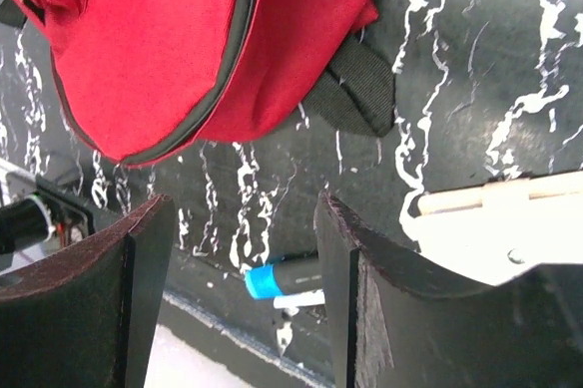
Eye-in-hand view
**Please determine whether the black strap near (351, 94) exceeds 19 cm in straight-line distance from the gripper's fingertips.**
No

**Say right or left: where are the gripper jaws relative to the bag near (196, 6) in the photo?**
Right

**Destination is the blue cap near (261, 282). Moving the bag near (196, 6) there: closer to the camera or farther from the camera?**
Farther

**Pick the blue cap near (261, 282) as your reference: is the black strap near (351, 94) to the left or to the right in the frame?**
Right

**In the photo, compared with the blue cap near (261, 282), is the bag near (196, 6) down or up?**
Up

